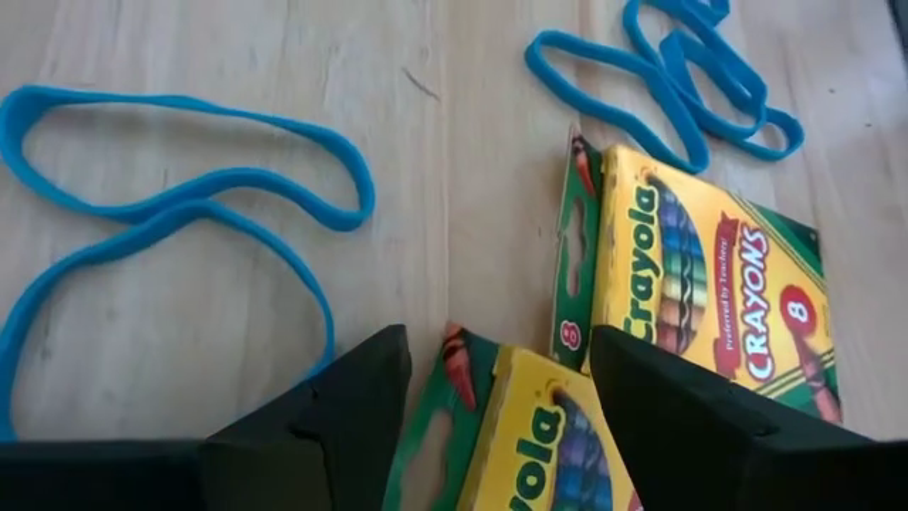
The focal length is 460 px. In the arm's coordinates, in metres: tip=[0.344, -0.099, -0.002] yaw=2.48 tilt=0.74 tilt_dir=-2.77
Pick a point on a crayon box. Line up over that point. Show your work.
Crayon box: pixel (529, 439)
Spot straight below the gripper: (498, 340)
Gap right in the picture ≈ 0.006 m
Gap up in the picture ≈ -0.022 m
Picture right, in the arm's axes = (cos(yaw), sin(yaw)) = (cos(2.48), sin(2.48)) = (-0.789, 0.614)
Picture up, in the arm's axes = (-sin(yaw), cos(yaw)) = (-0.614, -0.789)
Move = gap right * picture right + gap up * picture up = 0.006 * (-0.789, 0.614) + (-0.022) * (-0.614, -0.789) = (0.009, 0.021) m
Goal = tip + move = (0.344, -0.099) + (0.009, 0.021) = (0.353, -0.078) m
Length of the move = sqrt(0.009^2 + 0.021^2) = 0.023 m
Lined up already (within 0.02 m)? 0.023 >= 0.02, so no
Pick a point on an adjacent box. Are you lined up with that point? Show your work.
Adjacent box: pixel (698, 283)
Spot straight below the gripper: (498, 340)
Gap right in the picture ≈ 0.066 m
Gap up in the picture ≈ 0.019 m
Picture right, in the arm's axes = (cos(yaw), sin(yaw)) = (cos(2.48), sin(2.48)) = (-0.789, 0.614)
Picture up, in the arm's axes = (-sin(yaw), cos(yaw)) = (-0.614, -0.789)
Move = gap right * picture right + gap up * picture up = 0.066 * (-0.789, 0.614) + 0.019 * (-0.614, -0.789) = (-0.064, 0.026) m
Goal = tip + move = (0.344, -0.099) + (-0.064, 0.026) = (0.280, -0.073) m
Length of the move = sqrt((-0.064)^2 + 0.026^2) = 0.069 m
Lined up (within 0.02 m)? 0.069 >= 0.02, so no
